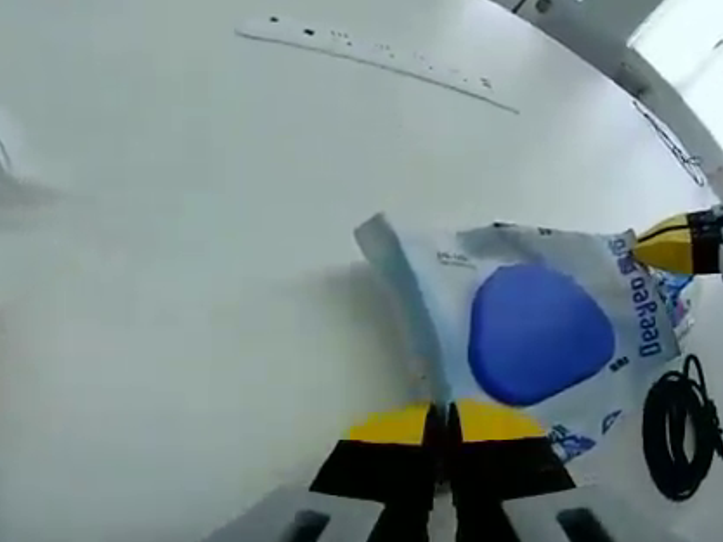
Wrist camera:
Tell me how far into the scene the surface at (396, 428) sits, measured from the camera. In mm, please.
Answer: 96
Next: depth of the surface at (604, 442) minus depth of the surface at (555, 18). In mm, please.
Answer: -1887
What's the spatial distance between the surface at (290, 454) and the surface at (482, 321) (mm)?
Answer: 97
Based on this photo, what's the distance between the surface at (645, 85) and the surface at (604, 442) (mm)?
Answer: 2678
